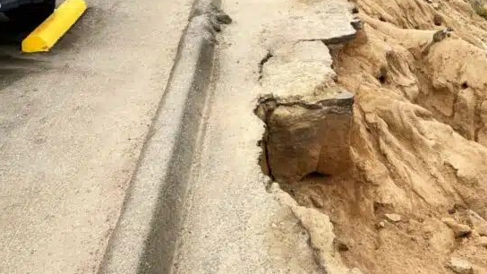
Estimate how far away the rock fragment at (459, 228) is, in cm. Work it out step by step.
Edge pixels: (442, 221), (471, 233)
Physical size ≈ 24.8 cm
Size in the image = √((471 - 442)² + (233 - 221)²) = 31 px
Focal length ≈ 530 px
Distance = focal length × physical size / size in the image = 530 × 24.8 / 31 = 424.0 cm
